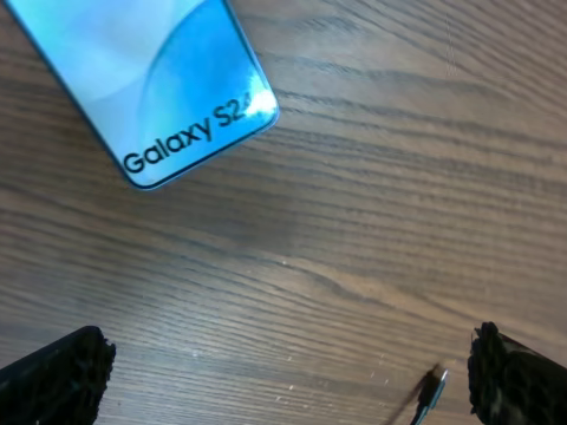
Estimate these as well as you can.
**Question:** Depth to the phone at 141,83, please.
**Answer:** I'd estimate 15.8cm.

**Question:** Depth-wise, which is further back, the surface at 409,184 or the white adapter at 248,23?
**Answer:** I can't spot any white adapter.

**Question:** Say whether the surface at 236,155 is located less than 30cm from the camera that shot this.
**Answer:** Yes

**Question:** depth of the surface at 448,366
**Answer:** Estimated at 25.6cm.

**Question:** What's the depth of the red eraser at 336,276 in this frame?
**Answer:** I can't tell, because I don't see any red eraser.

